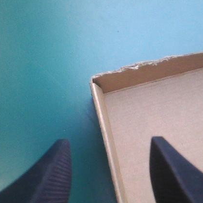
Q: What lateral correction lines the TCP up with the box located at 187,113 (centimeters)? Digits only. Positive means right.
A: 10.5
